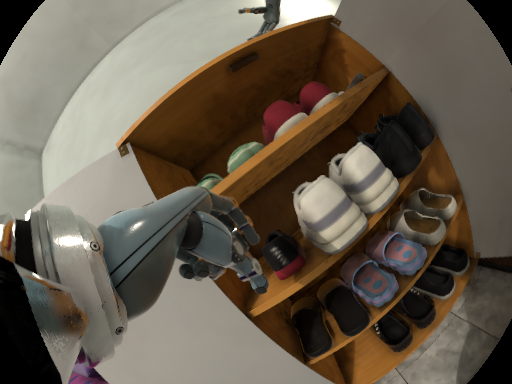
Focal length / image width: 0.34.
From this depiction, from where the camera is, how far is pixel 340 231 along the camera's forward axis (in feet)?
0.76

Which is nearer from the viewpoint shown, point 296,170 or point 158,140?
point 158,140

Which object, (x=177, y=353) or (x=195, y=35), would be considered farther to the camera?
(x=195, y=35)

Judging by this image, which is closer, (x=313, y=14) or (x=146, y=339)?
(x=146, y=339)

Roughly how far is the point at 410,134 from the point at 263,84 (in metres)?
0.41

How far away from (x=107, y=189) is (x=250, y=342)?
36.9 centimetres

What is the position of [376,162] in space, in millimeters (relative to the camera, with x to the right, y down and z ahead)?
(206, -50, 242)

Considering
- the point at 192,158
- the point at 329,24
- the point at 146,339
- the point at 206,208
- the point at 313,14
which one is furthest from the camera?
the point at 313,14

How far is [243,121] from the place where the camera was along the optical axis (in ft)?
1.82

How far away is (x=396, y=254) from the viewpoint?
311mm

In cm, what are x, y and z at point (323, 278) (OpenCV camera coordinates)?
(24.1, 30.9, 52.9)

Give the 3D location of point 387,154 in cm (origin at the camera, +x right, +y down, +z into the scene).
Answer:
(25.9, -7.4, 26.4)

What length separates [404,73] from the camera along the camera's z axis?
22.9 cm

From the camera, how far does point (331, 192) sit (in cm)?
24.4

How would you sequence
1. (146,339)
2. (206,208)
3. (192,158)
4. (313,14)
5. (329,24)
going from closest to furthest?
(206,208)
(146,339)
(329,24)
(192,158)
(313,14)

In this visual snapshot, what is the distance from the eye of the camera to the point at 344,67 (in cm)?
38.4

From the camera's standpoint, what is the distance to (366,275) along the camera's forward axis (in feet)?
1.14

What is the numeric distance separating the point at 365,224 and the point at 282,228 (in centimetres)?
34.6

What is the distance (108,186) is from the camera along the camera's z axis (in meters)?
0.23

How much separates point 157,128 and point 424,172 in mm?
746

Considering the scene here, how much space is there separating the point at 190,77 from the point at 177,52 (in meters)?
0.79

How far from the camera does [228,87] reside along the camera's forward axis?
1.161 feet

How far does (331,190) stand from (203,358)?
347 millimetres
